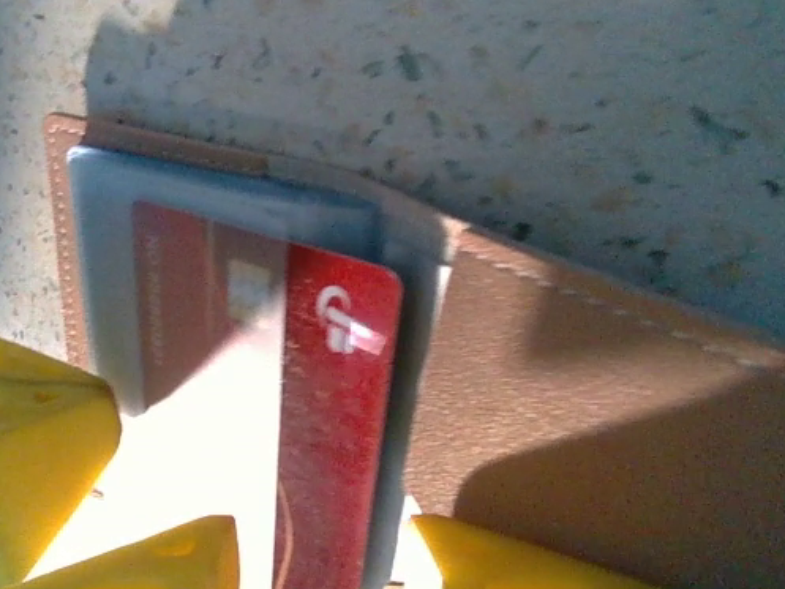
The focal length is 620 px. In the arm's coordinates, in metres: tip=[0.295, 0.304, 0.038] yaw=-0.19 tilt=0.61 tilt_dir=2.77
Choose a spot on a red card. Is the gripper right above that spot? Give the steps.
Red card: pixel (338, 452)
Spot straight below the gripper: (367, 497)
Gap right in the image: about -0.006 m
Gap up in the image: about 0.007 m
Image right, in the arm's axes = (cos(yaw), sin(yaw)) = (cos(-0.19), sin(-0.19)) = (0.982, -0.189)
Image up, in the arm's axes = (-sin(yaw), cos(yaw)) = (0.189, 0.982)
Move = gap right * image right + gap up * image up = -0.006 * (0.982, -0.189) + 0.007 * (0.189, 0.982) = (-0.005, 0.008) m
Goal = tip + move = (0.295, 0.304) + (-0.005, 0.008) = (0.290, 0.312) m
Distance to move = sqrt((-0.005)^2 + 0.008^2) = 0.009 m
Lined up (within 0.02 m)? 0.009 < 0.02, so yes
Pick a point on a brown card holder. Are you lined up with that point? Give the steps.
Brown card holder: pixel (594, 389)
Spot straight below the gripper: (367, 497)
Gap right in the image: about 0.032 m
Gap up in the image: about 0.032 m
Image right, in the arm's axes = (cos(yaw), sin(yaw)) = (cos(-0.19), sin(-0.19)) = (0.982, -0.189)
Image up, in the arm's axes = (-sin(yaw), cos(yaw)) = (0.189, 0.982)
Move = gap right * image right + gap up * image up = 0.032 * (0.982, -0.189) + 0.032 * (0.189, 0.982) = (0.037, 0.025) m
Goal = tip + move = (0.295, 0.304) + (0.037, 0.025) = (0.332, 0.329) m
Distance to move = sqrt(0.037^2 + 0.025^2) = 0.045 m
Lined up (within 0.02 m)? 0.045 >= 0.02, so no
